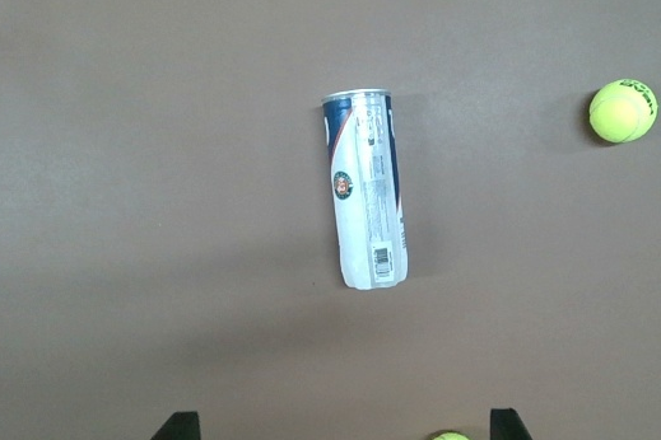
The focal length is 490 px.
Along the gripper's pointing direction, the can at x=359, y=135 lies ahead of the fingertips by 0.351 meters.
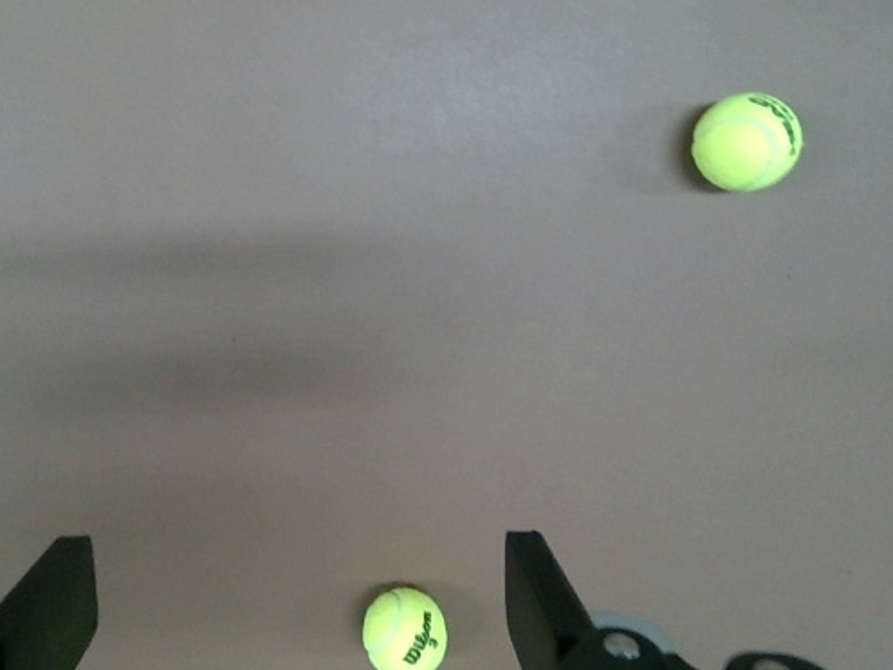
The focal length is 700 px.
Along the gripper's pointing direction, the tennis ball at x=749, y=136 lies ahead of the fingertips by 0.303 meters.
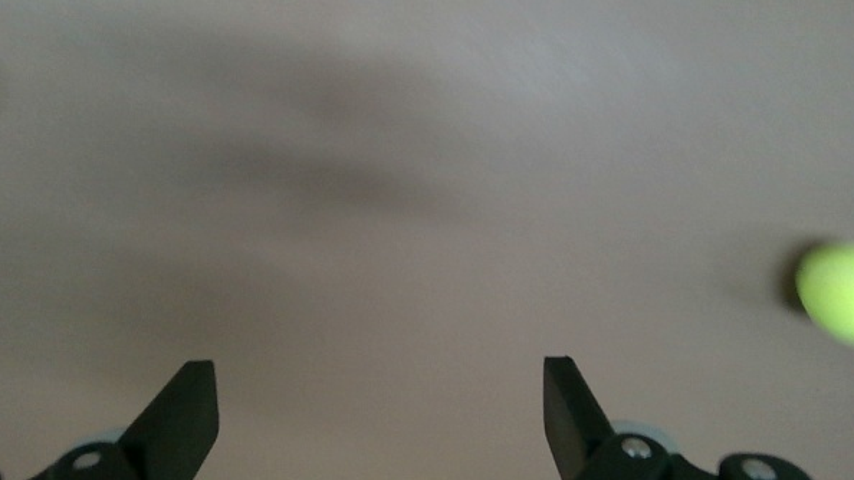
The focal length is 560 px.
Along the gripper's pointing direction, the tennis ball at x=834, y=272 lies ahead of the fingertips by 0.204 meters.
